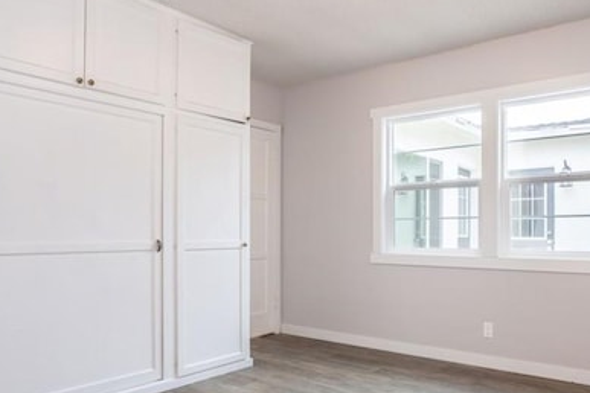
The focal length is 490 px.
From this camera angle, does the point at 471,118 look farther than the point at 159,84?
Yes

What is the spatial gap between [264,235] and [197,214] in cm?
157

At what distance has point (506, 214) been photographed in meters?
3.80

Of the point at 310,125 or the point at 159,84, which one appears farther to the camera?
the point at 310,125

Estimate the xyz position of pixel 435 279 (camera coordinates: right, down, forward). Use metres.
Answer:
(1.21, 0.72, 4.13)

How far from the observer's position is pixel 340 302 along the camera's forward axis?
4756 mm

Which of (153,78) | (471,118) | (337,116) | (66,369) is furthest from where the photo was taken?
(337,116)

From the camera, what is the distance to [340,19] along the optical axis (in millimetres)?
3645

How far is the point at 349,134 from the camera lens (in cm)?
480

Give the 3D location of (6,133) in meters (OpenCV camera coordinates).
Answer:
(-1.51, -0.32, 2.75)

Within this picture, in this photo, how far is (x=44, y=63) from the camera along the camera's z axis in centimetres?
291

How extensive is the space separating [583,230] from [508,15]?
1629 millimetres

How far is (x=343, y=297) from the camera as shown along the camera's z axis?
15.5ft

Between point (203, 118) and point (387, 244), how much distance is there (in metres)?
2.00

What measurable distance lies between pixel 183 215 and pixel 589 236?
2919 mm

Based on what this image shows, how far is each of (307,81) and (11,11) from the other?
285 cm

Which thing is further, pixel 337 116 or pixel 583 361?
pixel 337 116

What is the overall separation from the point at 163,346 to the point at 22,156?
1481mm

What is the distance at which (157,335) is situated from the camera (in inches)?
132

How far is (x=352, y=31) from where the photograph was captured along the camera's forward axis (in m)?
3.85

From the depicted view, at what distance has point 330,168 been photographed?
4.93 metres

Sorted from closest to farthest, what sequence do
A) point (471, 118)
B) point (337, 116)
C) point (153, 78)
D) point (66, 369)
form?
1. point (66, 369)
2. point (153, 78)
3. point (471, 118)
4. point (337, 116)

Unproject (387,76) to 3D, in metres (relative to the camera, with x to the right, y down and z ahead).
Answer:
(0.87, -1.09, 4.59)
